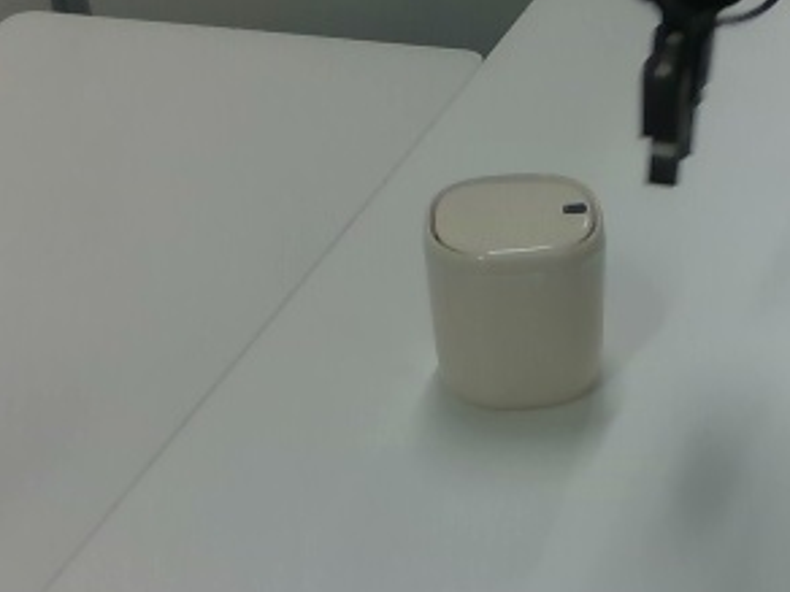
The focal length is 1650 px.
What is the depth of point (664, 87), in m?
1.033
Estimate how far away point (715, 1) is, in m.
1.026
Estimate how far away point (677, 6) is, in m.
1.028
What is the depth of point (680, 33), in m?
1.038
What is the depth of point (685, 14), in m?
1.030
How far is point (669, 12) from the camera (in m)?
1.032
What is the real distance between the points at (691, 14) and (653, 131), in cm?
7.8
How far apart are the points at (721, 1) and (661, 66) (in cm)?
5.4
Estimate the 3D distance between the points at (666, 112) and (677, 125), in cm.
1.3
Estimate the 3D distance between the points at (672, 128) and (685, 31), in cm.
6.2
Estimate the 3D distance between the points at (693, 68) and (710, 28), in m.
0.035
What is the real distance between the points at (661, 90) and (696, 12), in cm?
5.2
